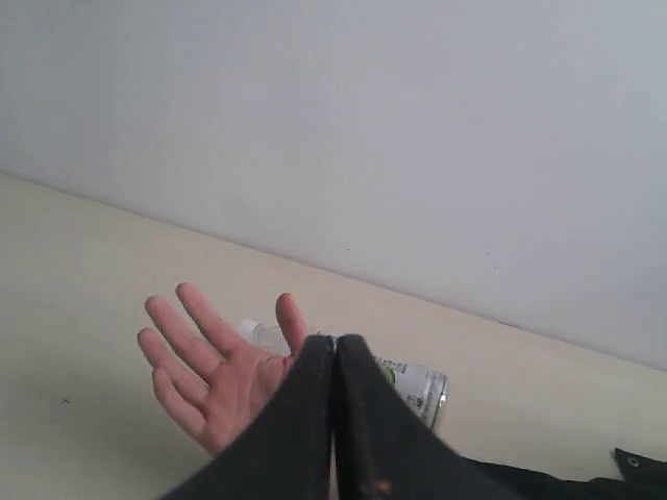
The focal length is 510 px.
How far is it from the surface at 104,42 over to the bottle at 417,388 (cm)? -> ~62.7 centimetres
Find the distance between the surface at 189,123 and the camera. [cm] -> Somewhere near 75.0 centimetres.
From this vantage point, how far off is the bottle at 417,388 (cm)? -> It's about 49.0 centimetres away.
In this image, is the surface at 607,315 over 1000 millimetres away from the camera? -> no
